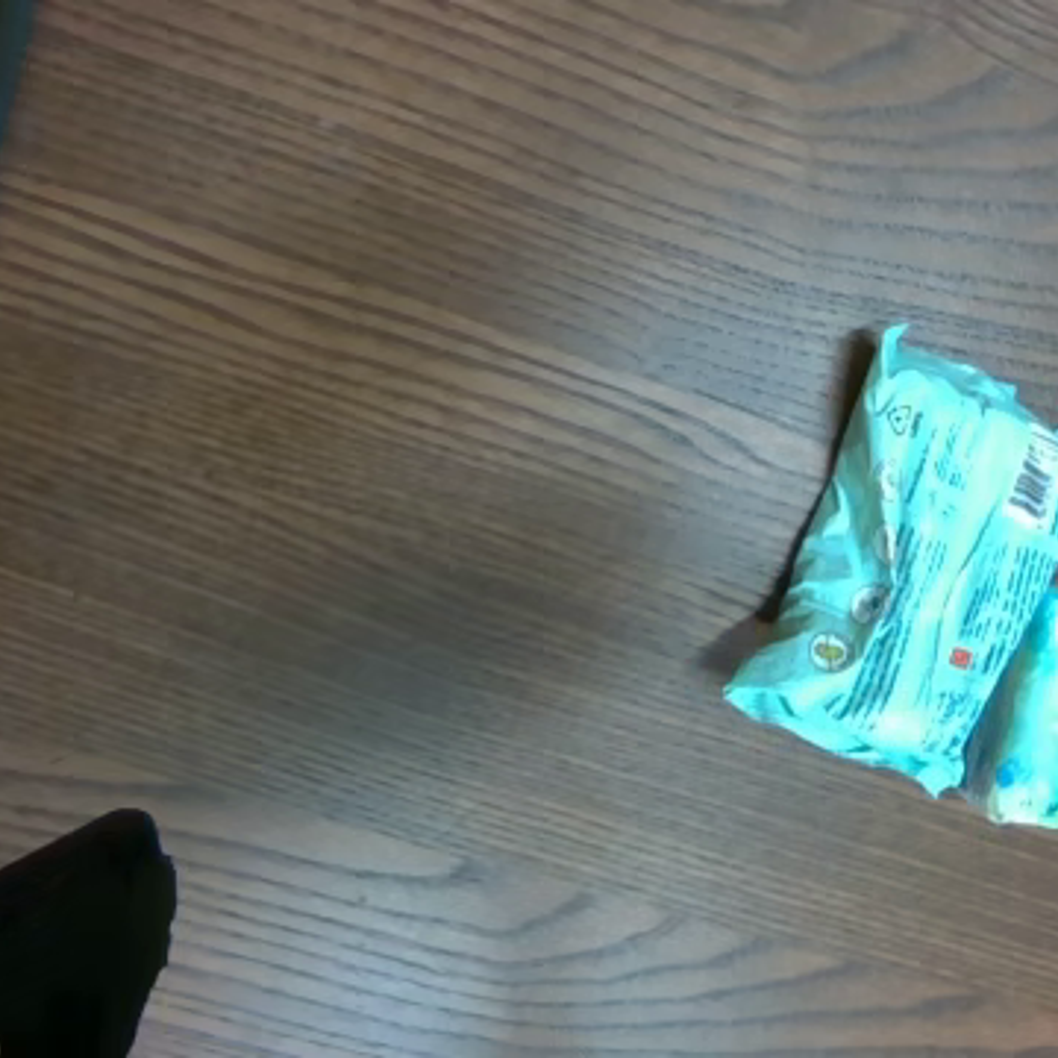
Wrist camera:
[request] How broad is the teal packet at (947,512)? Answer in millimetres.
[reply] 69
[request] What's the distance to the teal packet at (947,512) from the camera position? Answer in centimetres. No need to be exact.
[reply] 27
